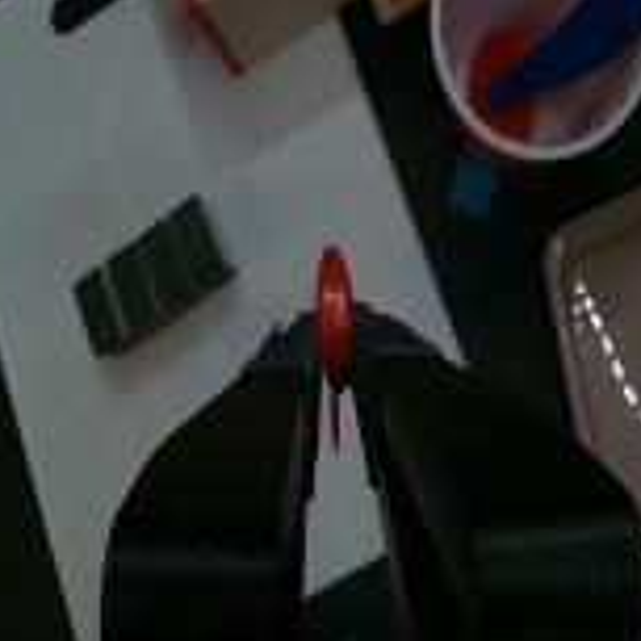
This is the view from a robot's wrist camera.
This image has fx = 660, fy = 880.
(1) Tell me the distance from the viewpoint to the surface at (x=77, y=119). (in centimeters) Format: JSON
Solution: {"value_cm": 40.0}
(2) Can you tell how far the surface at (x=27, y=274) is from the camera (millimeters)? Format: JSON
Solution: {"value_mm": 402}
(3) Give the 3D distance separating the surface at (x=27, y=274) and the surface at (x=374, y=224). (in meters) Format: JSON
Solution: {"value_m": 0.218}
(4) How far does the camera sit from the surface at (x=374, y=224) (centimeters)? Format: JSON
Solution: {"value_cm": 37.2}
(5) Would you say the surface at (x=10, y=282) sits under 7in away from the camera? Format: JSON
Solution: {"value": false}
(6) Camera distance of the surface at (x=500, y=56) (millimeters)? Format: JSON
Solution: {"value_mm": 351}
